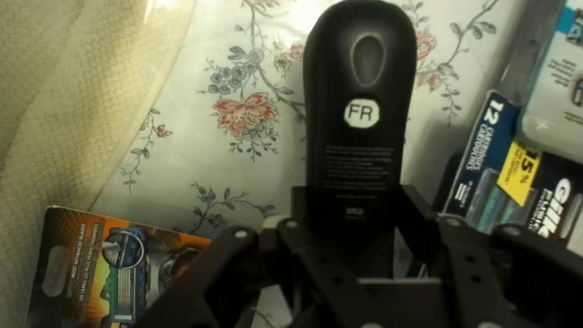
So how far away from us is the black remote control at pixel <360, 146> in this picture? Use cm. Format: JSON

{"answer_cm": 14.4}

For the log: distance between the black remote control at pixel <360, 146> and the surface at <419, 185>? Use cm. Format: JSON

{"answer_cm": 9.8}

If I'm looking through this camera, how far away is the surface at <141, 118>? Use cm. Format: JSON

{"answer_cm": 20.9}

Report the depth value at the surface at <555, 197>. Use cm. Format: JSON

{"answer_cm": 19.6}

